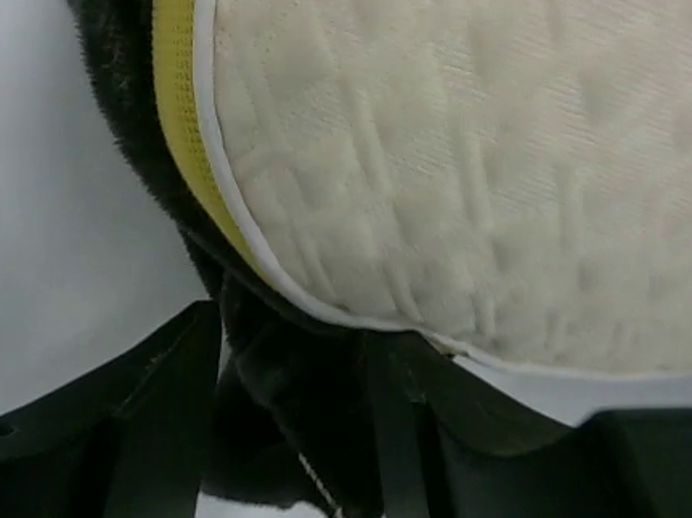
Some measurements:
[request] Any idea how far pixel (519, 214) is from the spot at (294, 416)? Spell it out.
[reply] nine centimetres
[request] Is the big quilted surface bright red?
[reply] No, it's cream.
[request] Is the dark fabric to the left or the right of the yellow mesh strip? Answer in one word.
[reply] Left
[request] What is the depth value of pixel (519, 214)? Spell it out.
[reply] ten centimetres
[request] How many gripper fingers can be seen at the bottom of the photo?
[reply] There are two gripper fingers.
